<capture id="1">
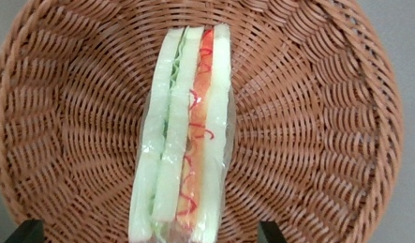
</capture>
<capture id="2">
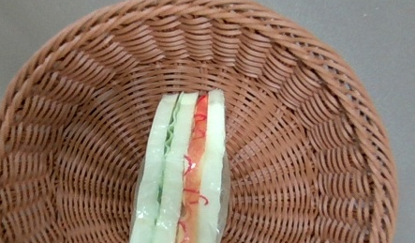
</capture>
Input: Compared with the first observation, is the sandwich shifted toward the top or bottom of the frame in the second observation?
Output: bottom
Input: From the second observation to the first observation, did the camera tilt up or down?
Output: down
